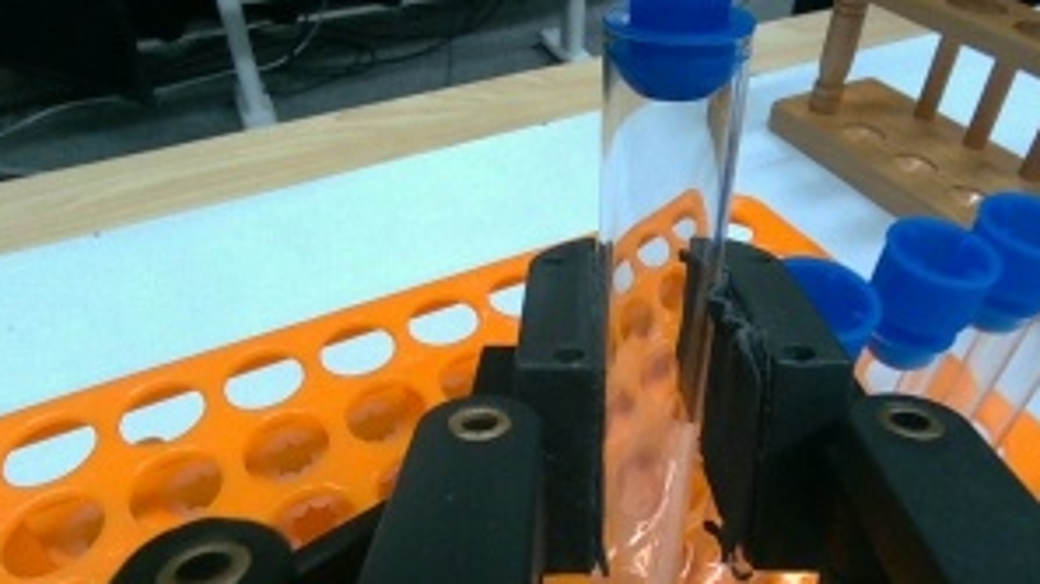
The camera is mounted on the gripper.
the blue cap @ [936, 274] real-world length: 22mm.
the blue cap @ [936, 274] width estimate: 14mm.
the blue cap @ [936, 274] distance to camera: 104mm.
